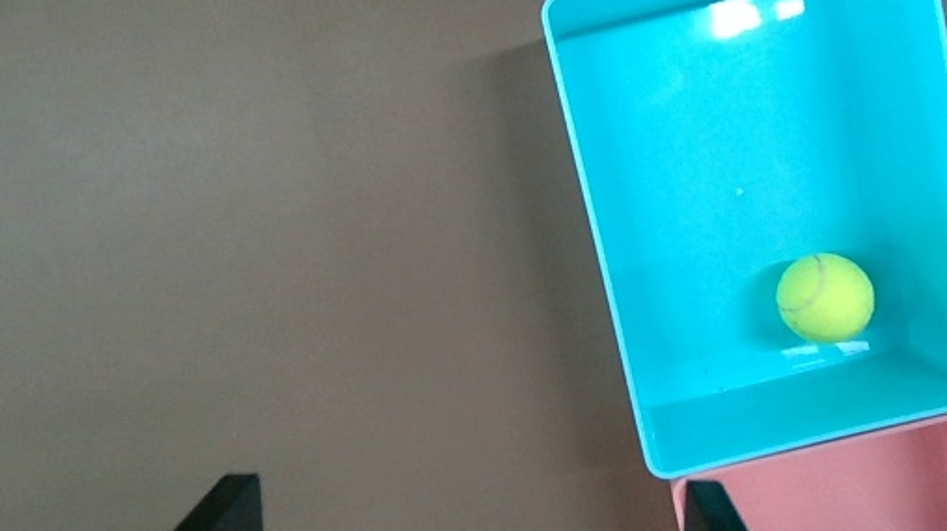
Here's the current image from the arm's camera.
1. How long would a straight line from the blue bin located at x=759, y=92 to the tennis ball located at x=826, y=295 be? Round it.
My estimate is 16 cm.
